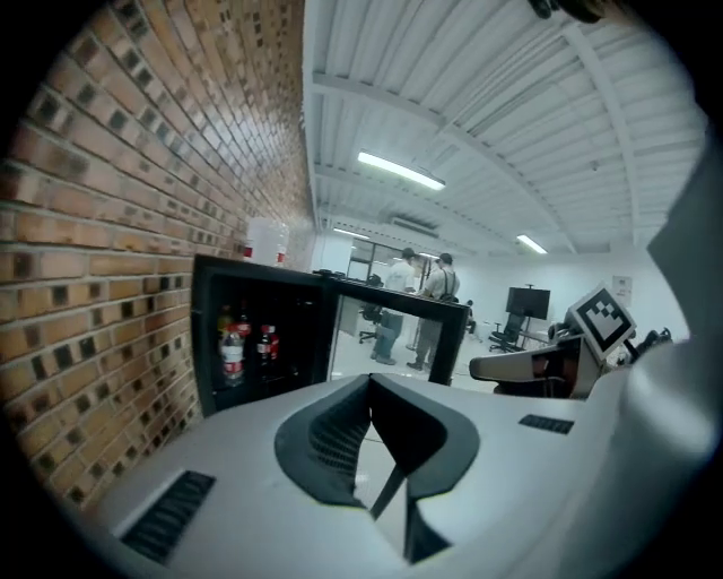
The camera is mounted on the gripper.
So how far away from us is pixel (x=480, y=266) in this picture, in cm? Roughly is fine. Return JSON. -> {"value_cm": 468}
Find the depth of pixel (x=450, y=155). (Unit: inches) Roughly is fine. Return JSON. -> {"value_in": 73}
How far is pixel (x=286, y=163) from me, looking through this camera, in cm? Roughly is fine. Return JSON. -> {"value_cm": 125}
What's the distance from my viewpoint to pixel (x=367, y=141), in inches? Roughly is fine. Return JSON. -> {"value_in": 78}
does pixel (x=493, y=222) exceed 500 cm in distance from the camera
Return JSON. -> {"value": false}
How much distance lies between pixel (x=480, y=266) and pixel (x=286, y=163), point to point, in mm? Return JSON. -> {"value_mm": 5473}
